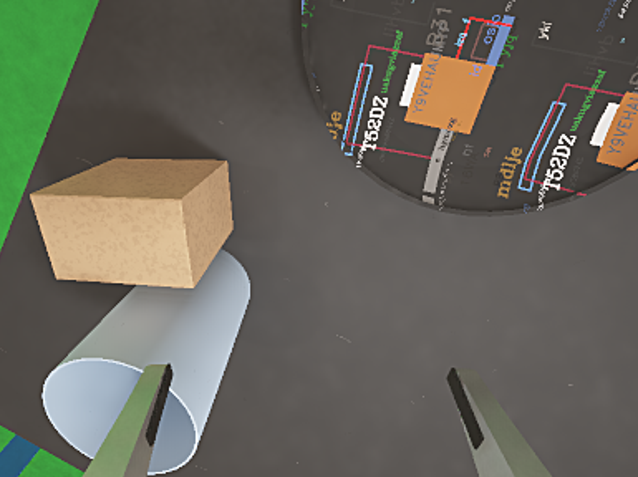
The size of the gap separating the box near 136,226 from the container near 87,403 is 0.5 inches.
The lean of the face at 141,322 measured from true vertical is 1°.
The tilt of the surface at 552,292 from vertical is 90°.
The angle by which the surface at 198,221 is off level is 90°.
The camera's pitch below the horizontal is 63°.
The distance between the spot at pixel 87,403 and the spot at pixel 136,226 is 4.7 inches.
